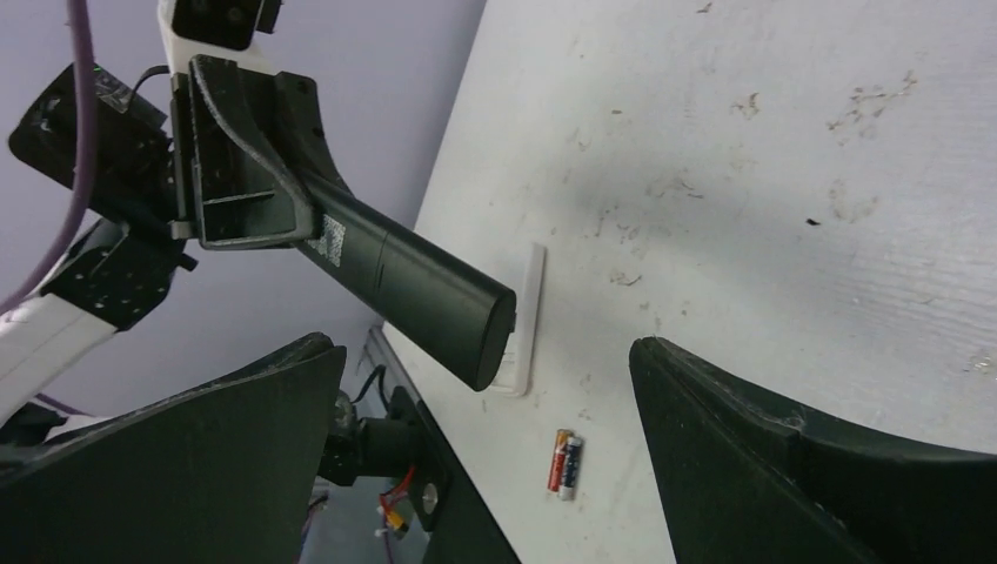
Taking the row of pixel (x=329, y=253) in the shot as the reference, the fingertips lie below it.
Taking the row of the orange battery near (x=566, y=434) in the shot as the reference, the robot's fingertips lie above it.
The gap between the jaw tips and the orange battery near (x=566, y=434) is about 9.4 inches.
